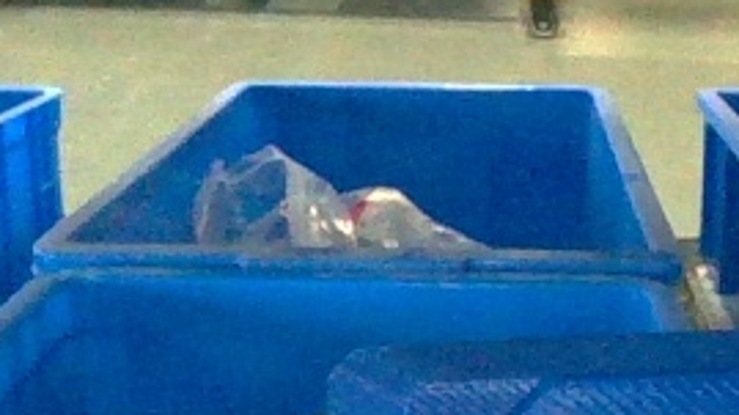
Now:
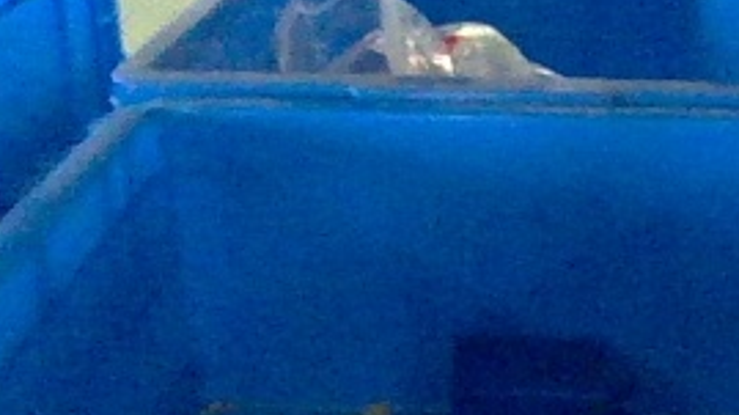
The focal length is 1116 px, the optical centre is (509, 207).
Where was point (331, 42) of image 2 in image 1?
[250, 207]
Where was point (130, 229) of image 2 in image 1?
[38, 383]
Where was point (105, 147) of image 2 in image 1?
[18, 312]
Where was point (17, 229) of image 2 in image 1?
out of view
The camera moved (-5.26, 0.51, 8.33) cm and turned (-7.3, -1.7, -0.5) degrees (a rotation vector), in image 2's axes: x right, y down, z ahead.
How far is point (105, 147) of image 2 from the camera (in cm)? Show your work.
Match in image 1: (18, 312)
Lens distortion: small
Without the rotation = (18, 312) rotated by (7.3, 1.7, 0.5) degrees = (58, 165)
Shift in x = 58 - 105 = -47 px
Pixels from centre = 58 - 509 = -451 px
Depth = (focal length * move right - pixels from centre * move ahead) / shift = (1116 * (-5.26) - (-451) * 8.33) / (-47) = (-5870.16 - (-3756.83)) / (-47) = -2113.33 / (-47) = 45.0 cm
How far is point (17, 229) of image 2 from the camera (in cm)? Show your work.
Match in image 1: out of view, so can't triangulate
Depth by eye ~ 37.5 cm
